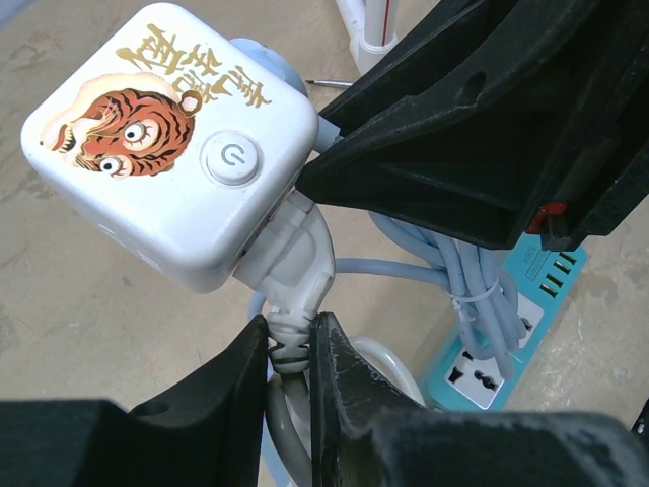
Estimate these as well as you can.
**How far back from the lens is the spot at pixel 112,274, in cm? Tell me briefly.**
It's roughly 36.4 cm from the lens.

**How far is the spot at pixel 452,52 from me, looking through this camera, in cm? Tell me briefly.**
About 13.1 cm.

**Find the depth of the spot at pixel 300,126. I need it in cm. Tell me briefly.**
The spot at pixel 300,126 sits about 11.4 cm away.

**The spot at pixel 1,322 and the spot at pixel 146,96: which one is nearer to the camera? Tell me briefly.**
Pretty sure it's the spot at pixel 146,96.

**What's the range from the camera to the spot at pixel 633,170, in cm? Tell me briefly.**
It's about 10.7 cm away.

